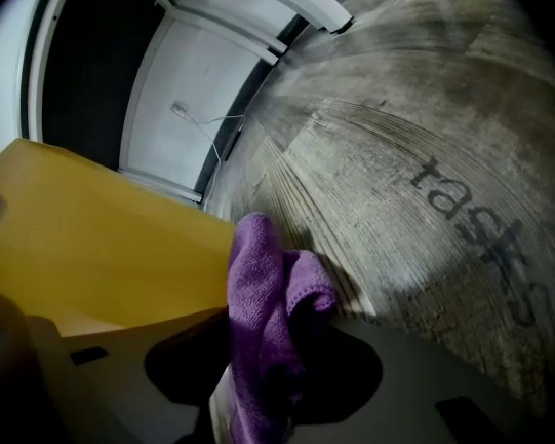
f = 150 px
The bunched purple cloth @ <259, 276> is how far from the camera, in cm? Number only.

8.8

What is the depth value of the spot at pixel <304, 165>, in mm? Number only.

176

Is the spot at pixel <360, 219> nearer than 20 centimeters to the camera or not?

Yes

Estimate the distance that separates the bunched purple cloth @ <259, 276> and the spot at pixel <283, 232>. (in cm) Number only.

8.4

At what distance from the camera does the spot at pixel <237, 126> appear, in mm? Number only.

854

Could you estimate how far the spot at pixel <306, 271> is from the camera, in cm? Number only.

9.4

